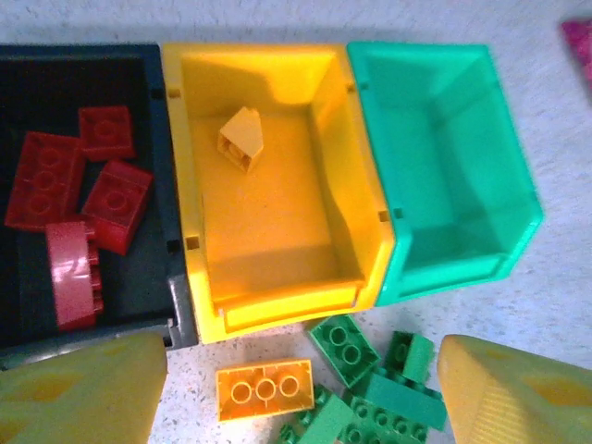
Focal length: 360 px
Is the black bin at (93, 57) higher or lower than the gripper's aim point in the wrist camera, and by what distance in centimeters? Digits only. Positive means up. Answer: +6.4
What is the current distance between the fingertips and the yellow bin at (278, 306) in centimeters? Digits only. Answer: 14.0
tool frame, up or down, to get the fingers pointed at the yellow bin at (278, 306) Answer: down
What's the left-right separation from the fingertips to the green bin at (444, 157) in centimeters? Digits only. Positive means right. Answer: +12.8
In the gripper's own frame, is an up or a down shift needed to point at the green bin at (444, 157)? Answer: down
